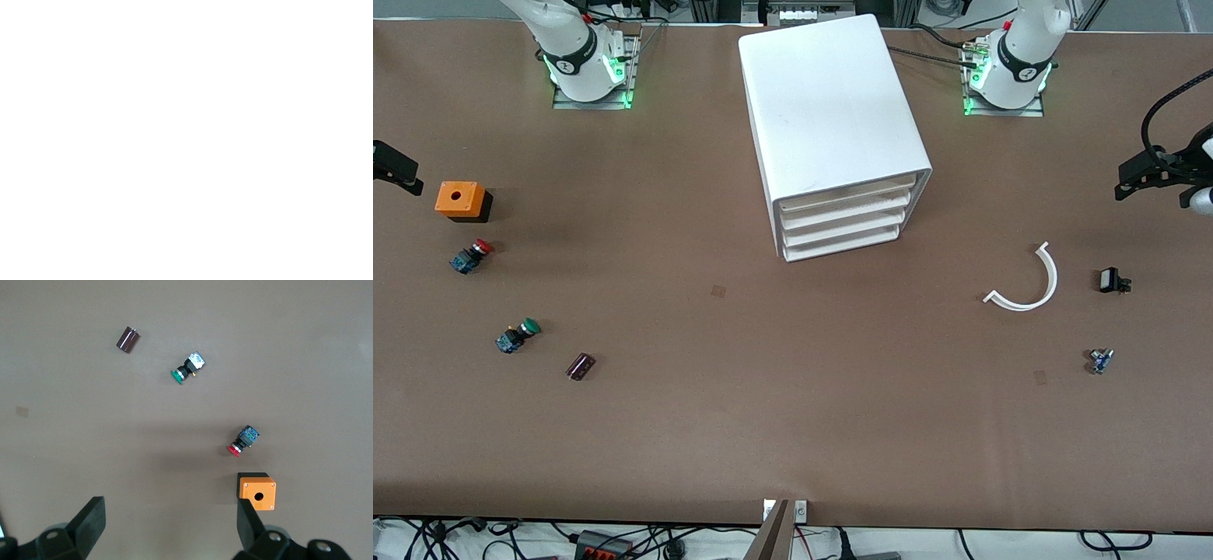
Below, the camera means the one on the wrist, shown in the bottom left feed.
Prompt: What's the distance from the claw tips to the green-capped button at (187, 369)?
Response: approximately 15.7 inches

Prompt: What is the lateral distance, with direction, from the gripper tips to the red-capped button at (243, 440)?
Response: right by 5.8 inches

Prompt: Is the red-capped button at (243, 440) beyond where the jaws end up after a 7 inches advance along their pointing direction?
Response: yes

